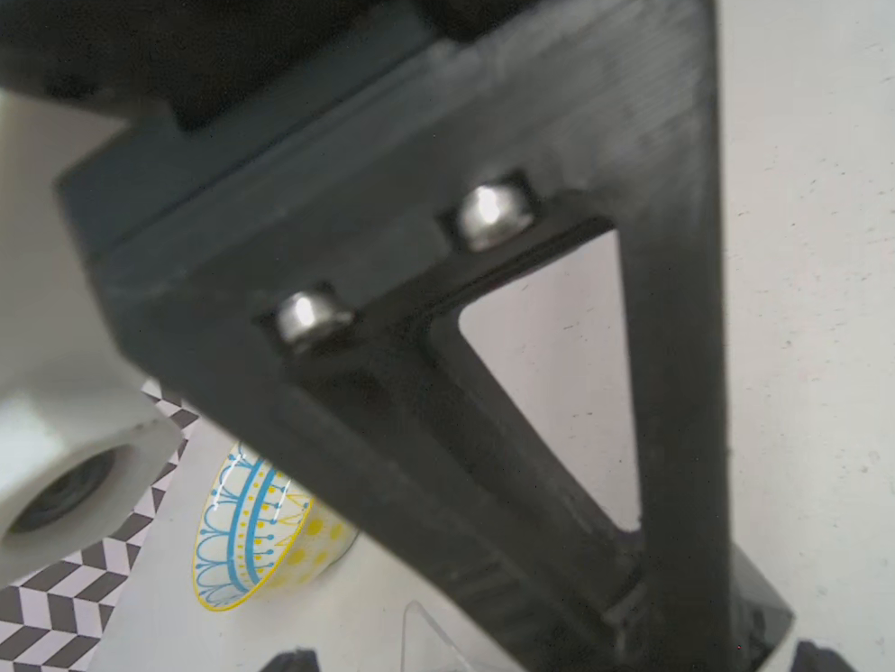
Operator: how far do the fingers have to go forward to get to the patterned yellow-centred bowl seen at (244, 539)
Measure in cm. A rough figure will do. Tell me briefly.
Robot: 20cm.
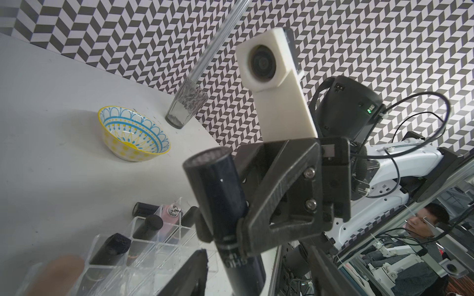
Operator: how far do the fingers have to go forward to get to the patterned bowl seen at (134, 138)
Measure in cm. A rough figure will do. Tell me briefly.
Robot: 28cm.
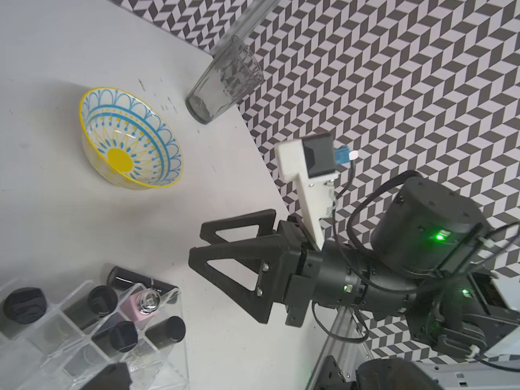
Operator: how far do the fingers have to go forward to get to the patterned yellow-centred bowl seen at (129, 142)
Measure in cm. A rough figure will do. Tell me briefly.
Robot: 29cm.
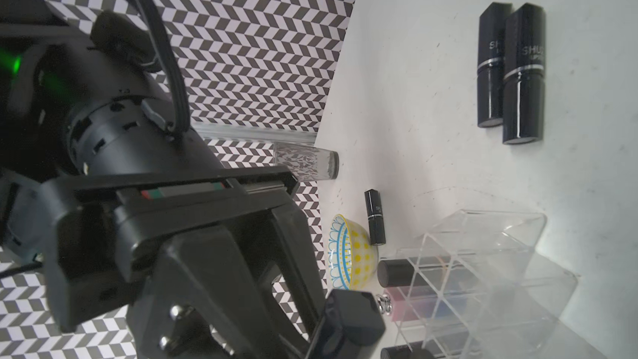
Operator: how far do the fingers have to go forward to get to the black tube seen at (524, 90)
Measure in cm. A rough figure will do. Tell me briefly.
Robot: 10cm.
